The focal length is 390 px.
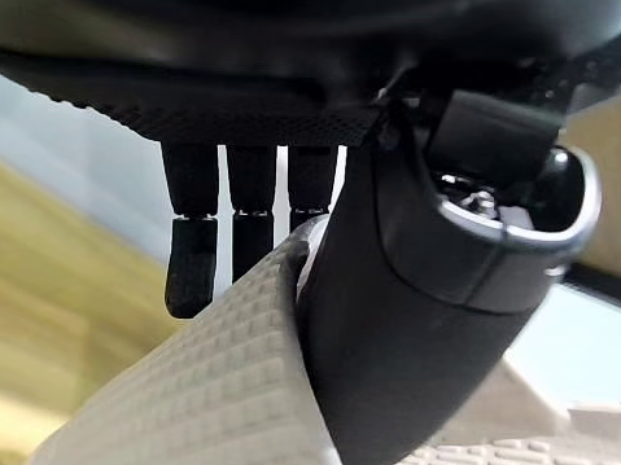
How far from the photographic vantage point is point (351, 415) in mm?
83

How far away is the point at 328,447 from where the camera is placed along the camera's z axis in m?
0.065

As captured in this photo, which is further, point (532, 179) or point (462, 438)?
point (462, 438)

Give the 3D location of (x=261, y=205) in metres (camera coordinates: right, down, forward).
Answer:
(-0.019, -0.011, 0.153)

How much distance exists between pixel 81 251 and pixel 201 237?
0.255 meters

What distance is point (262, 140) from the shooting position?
0.085 meters

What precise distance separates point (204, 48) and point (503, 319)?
0.061 metres

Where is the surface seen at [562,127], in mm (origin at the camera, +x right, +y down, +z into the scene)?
(36, -15, 57)

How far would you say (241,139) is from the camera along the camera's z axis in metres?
0.086

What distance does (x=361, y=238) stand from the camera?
0.067 meters

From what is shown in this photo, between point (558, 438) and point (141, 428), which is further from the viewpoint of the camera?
point (558, 438)

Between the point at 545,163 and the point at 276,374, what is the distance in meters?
0.057

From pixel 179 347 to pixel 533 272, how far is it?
7.2 centimetres

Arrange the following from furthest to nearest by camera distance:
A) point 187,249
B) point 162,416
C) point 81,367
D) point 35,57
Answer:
point 81,367 > point 187,249 > point 162,416 > point 35,57

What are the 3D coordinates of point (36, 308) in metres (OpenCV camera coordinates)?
(-0.227, 0.063, 0.319)

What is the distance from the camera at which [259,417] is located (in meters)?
0.069

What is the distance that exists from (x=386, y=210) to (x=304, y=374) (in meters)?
0.035

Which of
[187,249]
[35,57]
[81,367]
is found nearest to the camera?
[35,57]

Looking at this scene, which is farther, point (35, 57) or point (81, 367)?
point (81, 367)

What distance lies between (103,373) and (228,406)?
29.5 cm

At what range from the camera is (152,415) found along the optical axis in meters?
0.081

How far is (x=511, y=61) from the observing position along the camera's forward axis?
0.054m

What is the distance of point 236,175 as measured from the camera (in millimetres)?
143
